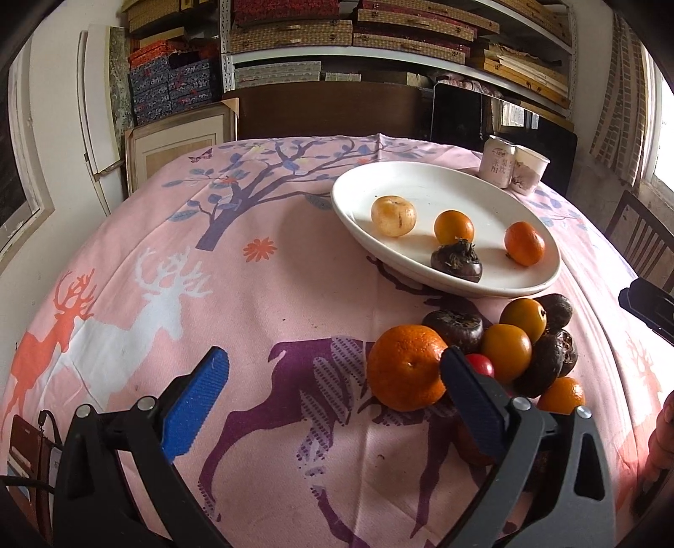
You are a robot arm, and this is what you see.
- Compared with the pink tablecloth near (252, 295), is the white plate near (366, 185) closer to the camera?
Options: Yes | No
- No
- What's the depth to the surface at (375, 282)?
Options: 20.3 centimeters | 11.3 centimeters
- 20.3 centimeters
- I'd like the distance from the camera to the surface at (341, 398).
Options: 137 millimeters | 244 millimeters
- 137 millimeters
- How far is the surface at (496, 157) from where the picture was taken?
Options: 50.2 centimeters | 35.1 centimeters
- 35.1 centimeters
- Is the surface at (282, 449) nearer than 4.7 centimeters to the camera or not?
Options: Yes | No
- No
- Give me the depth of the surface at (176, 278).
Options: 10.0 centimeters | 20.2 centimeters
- 20.2 centimeters
